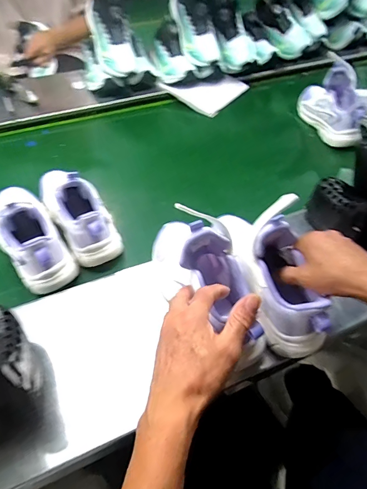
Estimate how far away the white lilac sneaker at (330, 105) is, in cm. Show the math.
Edges: (330, 51), (330, 146)
Physical size across the view ≈ 23.7 cm
Size in the image = 146 − 51 = 95 px
Focal length ≈ 340 px
Distance from the camera = focal length × physical size / size in the image = 340 × 23.7 / 95 = 84.8 cm
